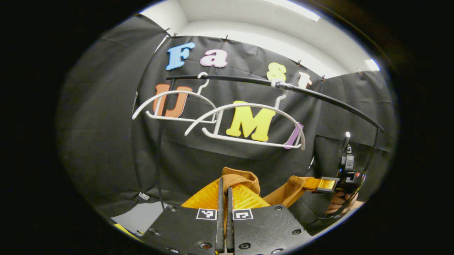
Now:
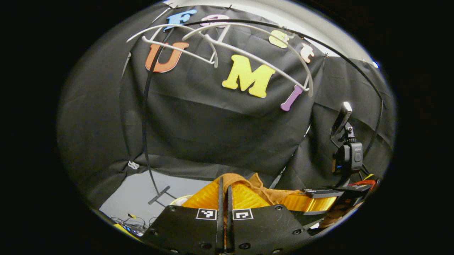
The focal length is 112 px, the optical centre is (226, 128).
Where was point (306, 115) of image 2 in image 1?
[309, 149]
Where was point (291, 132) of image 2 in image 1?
[296, 167]
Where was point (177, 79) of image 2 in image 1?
[184, 127]
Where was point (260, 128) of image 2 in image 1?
[264, 168]
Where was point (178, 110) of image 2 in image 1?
[188, 156]
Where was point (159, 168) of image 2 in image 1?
[169, 200]
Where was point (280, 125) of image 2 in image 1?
[284, 162]
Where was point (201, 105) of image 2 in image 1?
[208, 152]
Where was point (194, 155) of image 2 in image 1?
hidden
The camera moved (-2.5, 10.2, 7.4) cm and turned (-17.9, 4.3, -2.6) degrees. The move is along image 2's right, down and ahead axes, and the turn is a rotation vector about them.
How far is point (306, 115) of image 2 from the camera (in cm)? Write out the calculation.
Match in image 1: (309, 149)
Lens distortion: too large to triangulate
Depth by eye: about 76.2 cm
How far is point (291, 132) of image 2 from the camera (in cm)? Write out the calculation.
Match in image 1: (296, 167)
Lens distortion: too large to triangulate
Depth by eye: about 82.0 cm
